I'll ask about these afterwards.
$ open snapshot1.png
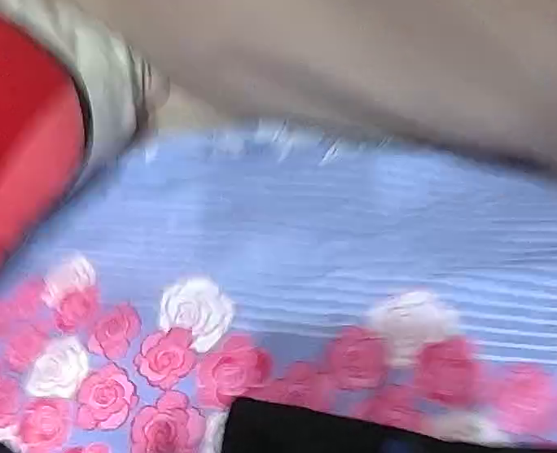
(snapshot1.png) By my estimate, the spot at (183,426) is 189 millimeters from the camera.
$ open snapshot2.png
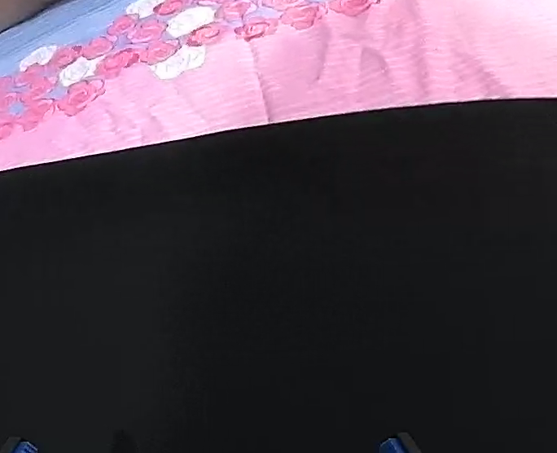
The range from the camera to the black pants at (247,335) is 171 millimeters.
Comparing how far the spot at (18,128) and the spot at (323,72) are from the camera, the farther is the spot at (18,128).
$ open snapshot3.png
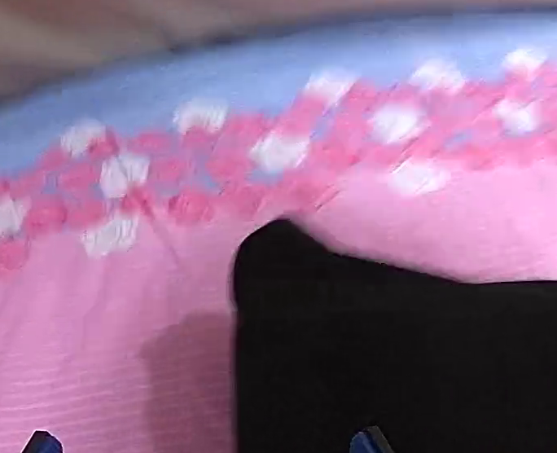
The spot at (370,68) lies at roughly 402 millimeters from the camera.
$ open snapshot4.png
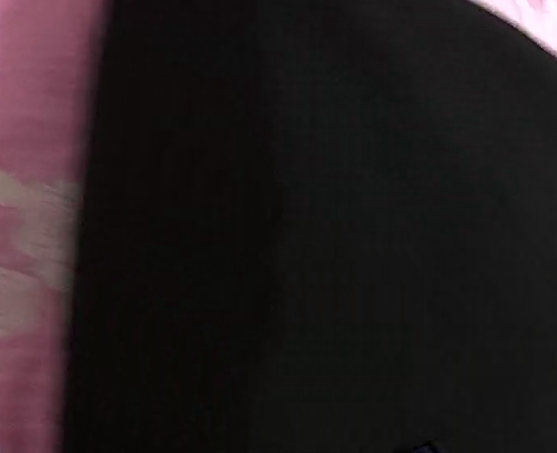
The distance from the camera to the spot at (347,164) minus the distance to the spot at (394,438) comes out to 28 millimeters.
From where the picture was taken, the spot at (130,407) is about 122 millimeters away.
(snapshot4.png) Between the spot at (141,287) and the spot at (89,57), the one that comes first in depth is the spot at (141,287).
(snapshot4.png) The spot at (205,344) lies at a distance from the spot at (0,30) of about 130 millimeters.
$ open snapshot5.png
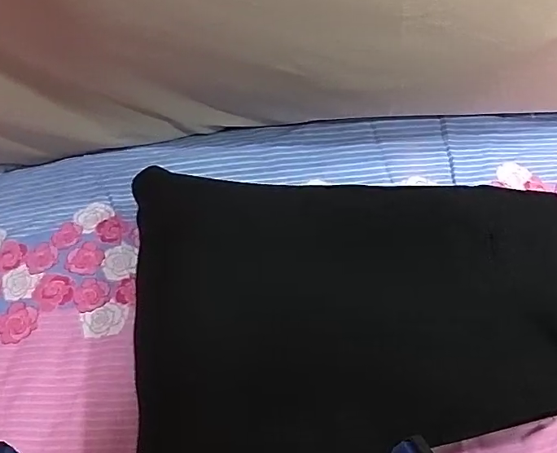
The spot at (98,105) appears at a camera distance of 415 millimeters.
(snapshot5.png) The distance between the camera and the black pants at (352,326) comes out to 320 millimeters.
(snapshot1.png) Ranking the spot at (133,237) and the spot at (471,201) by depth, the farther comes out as the spot at (133,237).
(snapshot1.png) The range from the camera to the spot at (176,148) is 312 millimeters.
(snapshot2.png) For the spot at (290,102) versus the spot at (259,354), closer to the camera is the spot at (259,354).
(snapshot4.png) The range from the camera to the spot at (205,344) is 135 millimeters.
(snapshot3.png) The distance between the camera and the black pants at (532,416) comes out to 182 millimeters.
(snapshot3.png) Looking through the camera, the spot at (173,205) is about 311 millimeters away.
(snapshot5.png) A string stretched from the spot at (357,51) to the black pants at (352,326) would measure 200 millimeters.
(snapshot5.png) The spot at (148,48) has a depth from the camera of 349 millimeters.
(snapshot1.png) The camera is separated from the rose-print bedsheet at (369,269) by 223 millimeters.
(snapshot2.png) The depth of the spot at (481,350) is 154 millimeters.
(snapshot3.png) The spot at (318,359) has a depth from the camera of 204 millimeters.
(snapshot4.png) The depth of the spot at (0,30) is 149 millimeters.
